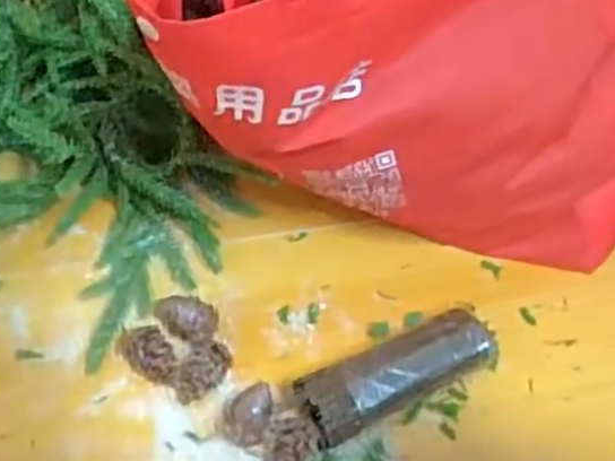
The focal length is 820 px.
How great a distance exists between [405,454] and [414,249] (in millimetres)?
133

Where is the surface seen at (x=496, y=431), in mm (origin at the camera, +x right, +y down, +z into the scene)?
(102, 108, 441)

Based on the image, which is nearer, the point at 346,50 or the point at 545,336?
the point at 346,50

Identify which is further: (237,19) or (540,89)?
(540,89)

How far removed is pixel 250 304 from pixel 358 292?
0.065 metres

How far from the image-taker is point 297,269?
48.7 centimetres

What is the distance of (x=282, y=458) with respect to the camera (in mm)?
406

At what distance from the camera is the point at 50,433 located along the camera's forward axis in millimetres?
421

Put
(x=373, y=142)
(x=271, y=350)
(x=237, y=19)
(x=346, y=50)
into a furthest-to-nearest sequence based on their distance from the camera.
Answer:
(x=271, y=350) > (x=373, y=142) > (x=346, y=50) > (x=237, y=19)

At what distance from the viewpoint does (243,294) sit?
1.552 ft

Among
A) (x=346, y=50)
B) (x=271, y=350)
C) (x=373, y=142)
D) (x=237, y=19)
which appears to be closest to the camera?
(x=237, y=19)

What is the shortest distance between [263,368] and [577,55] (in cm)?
24.0

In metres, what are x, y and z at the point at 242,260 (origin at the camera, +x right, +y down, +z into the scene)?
(-0.038, 0.018, 0.482)

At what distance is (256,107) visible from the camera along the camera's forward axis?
1.185 feet

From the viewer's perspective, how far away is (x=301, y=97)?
0.359m

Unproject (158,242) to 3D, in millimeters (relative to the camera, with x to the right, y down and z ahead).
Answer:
(-87, 7, 480)

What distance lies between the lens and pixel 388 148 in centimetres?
41.7

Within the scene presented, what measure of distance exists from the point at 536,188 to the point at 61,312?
0.276 m

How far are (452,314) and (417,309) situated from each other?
0.032m

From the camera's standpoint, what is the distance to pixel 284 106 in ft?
1.184

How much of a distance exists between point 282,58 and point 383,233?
19.9 centimetres

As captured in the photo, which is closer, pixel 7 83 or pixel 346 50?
pixel 346 50

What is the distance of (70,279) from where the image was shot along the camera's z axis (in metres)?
0.471
